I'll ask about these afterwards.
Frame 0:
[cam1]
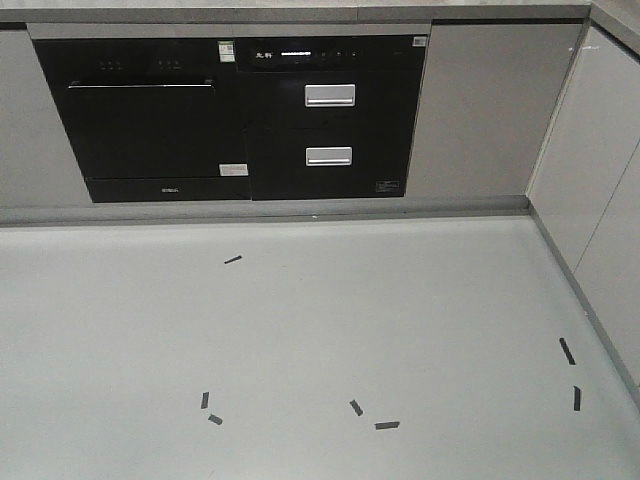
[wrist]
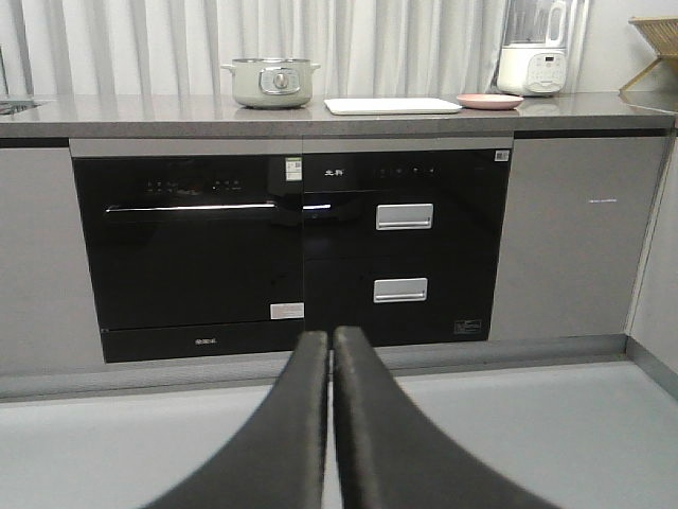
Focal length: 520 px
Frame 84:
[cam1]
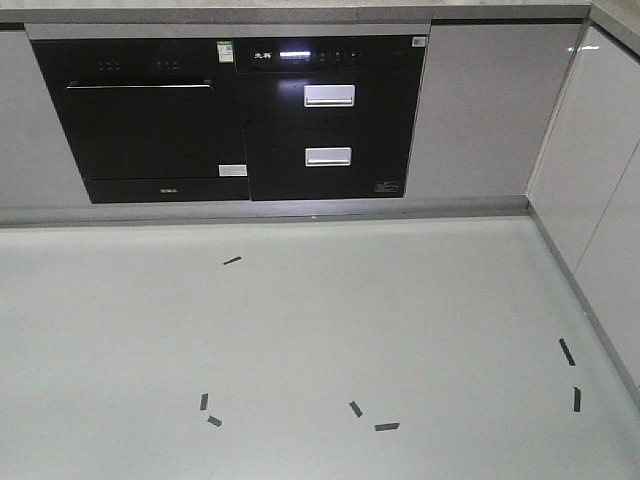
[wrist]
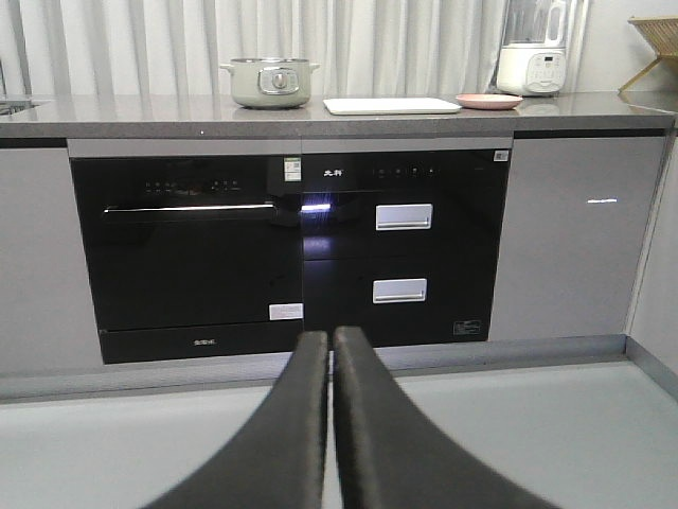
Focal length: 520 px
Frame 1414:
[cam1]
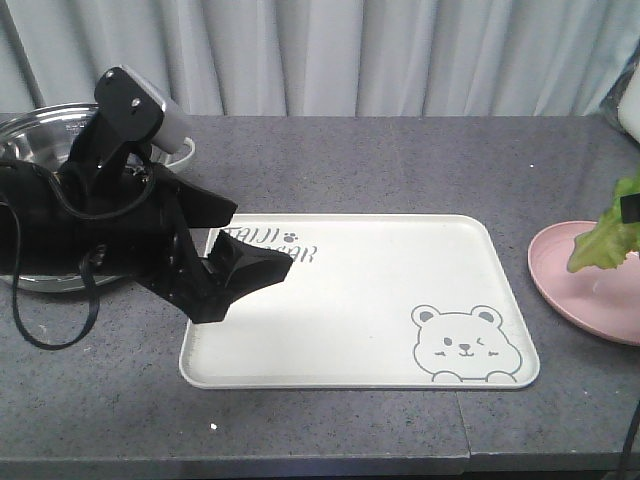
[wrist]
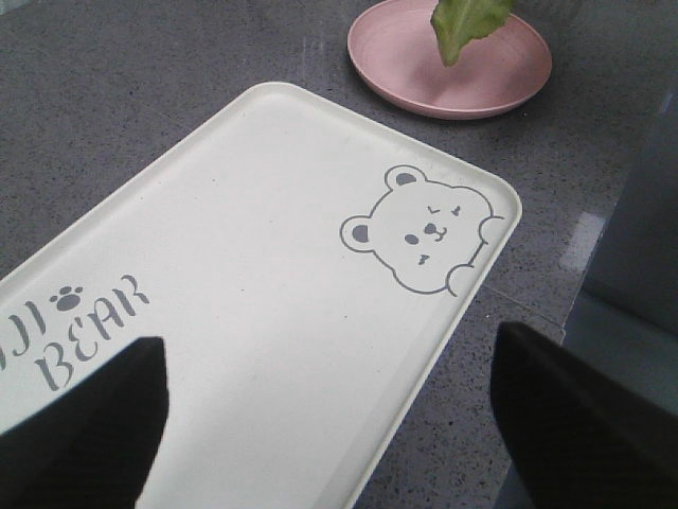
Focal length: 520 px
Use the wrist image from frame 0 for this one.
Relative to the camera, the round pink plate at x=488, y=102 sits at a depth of 1.5 m.
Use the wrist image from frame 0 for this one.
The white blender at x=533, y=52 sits 1.8 m from the camera.
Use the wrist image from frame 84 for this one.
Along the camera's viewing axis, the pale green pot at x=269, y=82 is 1.5 m out.
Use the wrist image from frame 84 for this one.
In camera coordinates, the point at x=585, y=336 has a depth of 1.7 m.
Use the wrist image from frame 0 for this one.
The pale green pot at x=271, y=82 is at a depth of 1.5 m.
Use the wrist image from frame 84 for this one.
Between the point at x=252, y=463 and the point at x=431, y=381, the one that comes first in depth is the point at x=252, y=463.
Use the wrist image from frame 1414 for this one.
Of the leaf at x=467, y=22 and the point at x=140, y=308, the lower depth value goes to the point at x=140, y=308.
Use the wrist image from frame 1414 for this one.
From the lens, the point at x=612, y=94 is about 0.5 m away.
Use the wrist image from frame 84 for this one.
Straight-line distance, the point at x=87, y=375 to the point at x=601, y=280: 1.6 m.
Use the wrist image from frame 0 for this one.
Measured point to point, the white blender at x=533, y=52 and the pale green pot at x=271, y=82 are 0.9 m apart.
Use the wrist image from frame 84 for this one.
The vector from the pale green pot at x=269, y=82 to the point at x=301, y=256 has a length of 0.5 m.
